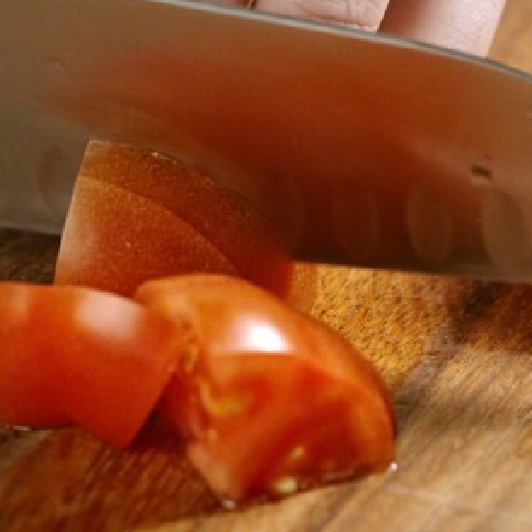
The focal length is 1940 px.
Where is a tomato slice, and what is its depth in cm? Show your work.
Position in the image: (266, 391)
Edge pixels: (144, 285), (365, 473)
Span in pixels = √((365 - 144)² + (473 - 285)²) = 290 px
True span ≈ 3.6 cm
Depth = focal length · true span / span in pixels = 1940 · 3.6 / 290 = 24.1 cm
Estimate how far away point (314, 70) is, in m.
0.260
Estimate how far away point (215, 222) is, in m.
0.264
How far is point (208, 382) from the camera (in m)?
0.239
